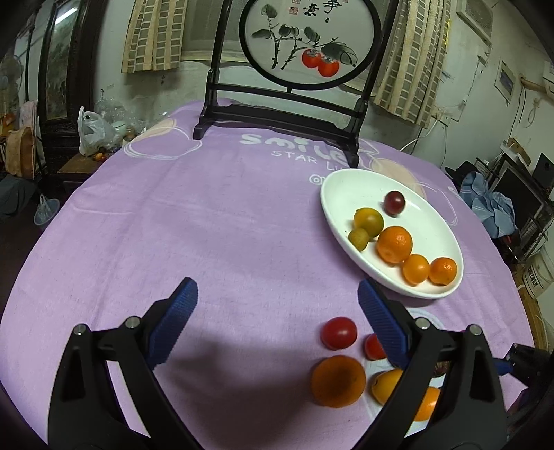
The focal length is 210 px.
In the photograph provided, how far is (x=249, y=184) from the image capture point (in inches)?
11.75

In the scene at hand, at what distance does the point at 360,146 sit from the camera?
52.2cm

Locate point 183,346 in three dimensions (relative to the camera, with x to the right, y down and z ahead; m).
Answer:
(-0.073, 0.098, 0.133)

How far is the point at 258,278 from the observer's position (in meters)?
0.20

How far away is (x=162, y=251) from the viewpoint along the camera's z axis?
0.615 feet

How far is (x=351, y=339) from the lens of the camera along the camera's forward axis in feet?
0.48

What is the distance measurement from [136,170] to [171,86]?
3.082 ft

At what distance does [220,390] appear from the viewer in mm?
115

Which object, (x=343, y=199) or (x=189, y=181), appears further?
(x=343, y=199)

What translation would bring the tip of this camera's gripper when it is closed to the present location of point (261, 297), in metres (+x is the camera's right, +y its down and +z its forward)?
(-0.014, 0.035, 0.050)

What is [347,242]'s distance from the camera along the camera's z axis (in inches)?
8.06

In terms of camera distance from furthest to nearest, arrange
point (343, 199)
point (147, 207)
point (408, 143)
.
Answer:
1. point (408, 143)
2. point (343, 199)
3. point (147, 207)

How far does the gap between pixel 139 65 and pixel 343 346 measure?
1112 millimetres

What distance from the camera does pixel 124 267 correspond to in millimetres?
162

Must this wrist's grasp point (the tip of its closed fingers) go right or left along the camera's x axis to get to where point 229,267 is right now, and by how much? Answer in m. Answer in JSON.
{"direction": "left", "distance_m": 0.045}

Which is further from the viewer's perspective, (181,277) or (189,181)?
(189,181)

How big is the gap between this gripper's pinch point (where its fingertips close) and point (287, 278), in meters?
0.07

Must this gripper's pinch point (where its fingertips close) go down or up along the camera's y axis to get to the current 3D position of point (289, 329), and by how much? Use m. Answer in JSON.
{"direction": "down", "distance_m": 0.059}

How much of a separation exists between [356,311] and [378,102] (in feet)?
3.25

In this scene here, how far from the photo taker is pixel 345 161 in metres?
0.44

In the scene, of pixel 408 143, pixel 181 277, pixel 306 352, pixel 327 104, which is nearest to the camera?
pixel 306 352

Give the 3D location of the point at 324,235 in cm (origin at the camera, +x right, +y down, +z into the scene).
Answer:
(5.8, 1.9, 25.7)

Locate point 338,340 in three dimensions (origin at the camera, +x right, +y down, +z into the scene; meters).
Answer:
(0.049, 0.096, 0.146)

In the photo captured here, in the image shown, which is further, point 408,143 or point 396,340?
point 408,143

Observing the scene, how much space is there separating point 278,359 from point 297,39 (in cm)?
50.9

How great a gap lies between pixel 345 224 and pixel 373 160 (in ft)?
0.94

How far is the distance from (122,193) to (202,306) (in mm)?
184
